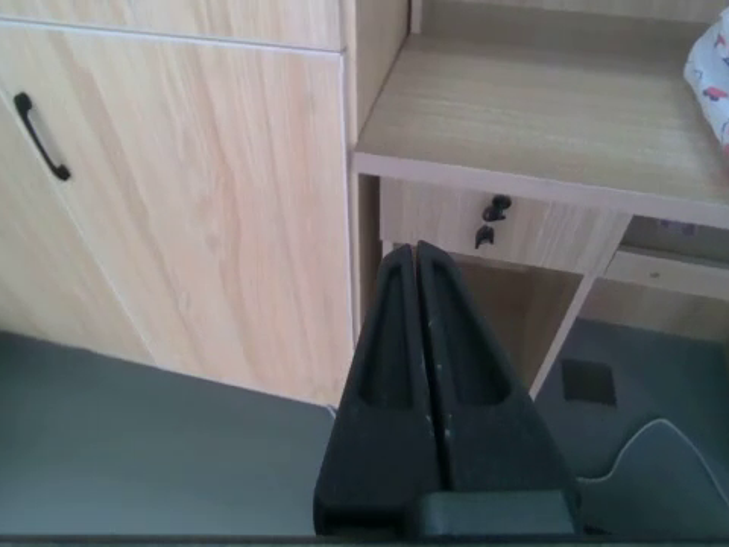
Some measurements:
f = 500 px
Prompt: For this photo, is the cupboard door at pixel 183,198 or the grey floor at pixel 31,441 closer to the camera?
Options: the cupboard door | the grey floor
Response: the cupboard door

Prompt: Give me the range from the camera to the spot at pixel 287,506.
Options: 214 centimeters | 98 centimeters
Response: 98 centimeters

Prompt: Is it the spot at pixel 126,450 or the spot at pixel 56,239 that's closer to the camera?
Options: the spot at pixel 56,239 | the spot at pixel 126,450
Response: the spot at pixel 56,239

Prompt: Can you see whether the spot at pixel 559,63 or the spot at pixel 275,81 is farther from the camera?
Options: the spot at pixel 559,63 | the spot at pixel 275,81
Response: the spot at pixel 559,63

